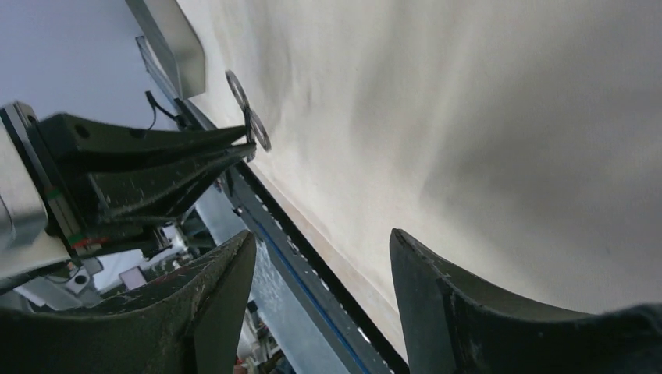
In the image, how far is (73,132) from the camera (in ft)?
0.52

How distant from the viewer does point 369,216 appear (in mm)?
214

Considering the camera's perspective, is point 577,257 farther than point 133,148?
No

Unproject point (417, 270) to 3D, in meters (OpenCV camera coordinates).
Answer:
(0.027, 0.026, 0.105)

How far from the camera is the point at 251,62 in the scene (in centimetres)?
25.7

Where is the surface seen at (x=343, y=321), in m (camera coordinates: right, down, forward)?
(0.013, 0.140, 0.358)

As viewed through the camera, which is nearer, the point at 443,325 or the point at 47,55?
the point at 443,325

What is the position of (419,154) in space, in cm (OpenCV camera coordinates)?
(4.0, -1.6, 15.4)

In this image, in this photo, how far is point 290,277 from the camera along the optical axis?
444 millimetres

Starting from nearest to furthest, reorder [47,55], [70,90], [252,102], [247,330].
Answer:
[252,102] < [47,55] < [70,90] < [247,330]

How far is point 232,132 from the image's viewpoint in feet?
0.79

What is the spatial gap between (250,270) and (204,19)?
10.17 inches

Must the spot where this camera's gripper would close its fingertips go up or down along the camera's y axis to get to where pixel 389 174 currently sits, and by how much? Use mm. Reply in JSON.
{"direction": "up", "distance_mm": 28}

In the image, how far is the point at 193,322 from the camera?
8.0 cm

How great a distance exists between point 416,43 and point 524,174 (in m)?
0.06

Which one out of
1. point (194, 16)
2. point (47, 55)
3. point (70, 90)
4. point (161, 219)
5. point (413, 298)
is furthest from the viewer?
point (70, 90)

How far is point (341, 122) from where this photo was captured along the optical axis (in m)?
0.20

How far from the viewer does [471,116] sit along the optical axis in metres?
0.12

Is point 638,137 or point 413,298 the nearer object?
point 638,137

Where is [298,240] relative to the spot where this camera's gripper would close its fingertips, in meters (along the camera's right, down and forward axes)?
(-0.032, 0.037, 0.229)

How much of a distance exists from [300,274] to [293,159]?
0.628 feet

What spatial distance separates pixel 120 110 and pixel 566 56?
2.756 feet

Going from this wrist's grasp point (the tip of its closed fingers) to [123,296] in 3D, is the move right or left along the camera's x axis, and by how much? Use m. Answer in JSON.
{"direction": "left", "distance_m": 0.045}

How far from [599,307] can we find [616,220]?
3.6cm

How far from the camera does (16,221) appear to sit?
10.7cm

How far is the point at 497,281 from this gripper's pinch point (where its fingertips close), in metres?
0.08

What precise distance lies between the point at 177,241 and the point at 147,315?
3.28 meters
